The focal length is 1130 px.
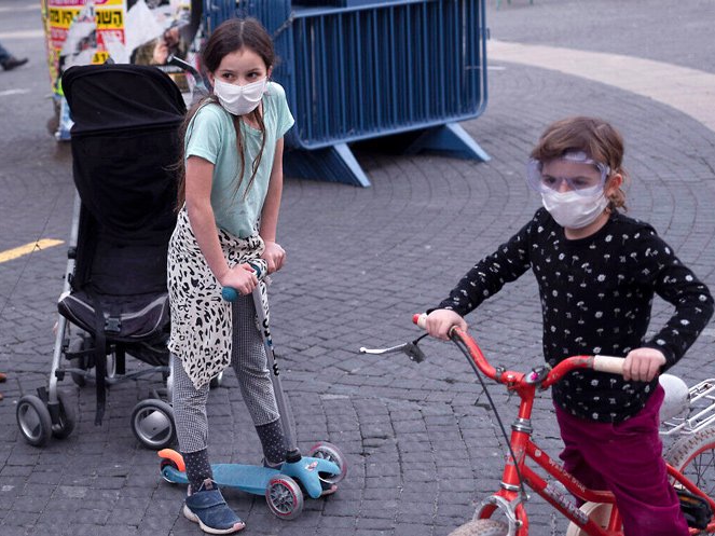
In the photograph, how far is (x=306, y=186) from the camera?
32.6 ft

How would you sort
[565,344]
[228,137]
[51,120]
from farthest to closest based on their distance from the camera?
[51,120] → [228,137] → [565,344]

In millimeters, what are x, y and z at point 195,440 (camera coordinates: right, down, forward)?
(-609, 650, 4277)

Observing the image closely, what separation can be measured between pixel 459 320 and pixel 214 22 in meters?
7.22

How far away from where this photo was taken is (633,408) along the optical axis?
329 centimetres

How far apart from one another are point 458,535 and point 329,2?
751 cm

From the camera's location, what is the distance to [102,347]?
4970 mm

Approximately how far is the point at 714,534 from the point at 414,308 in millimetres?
3001

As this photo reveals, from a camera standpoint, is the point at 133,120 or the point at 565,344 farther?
the point at 133,120

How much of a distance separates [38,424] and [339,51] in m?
5.46

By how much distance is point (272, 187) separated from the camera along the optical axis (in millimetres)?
4307

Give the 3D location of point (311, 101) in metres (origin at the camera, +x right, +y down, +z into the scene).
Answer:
(-0.39, -1.41, 9.62)

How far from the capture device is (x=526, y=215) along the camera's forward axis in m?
8.58

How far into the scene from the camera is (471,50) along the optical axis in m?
10.6

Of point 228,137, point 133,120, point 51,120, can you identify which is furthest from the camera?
point 51,120

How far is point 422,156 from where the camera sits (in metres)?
10.8

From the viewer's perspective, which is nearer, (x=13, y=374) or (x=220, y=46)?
(x=220, y=46)

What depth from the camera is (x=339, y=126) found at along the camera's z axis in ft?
32.5

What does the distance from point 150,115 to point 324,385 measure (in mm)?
1567

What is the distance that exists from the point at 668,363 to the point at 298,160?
7.58m

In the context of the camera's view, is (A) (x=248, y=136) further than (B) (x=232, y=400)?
No

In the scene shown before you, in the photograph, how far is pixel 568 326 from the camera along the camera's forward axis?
10.8 ft

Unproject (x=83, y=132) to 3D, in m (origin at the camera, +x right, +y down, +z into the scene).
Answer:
(-1.25, -0.62, 5.21)
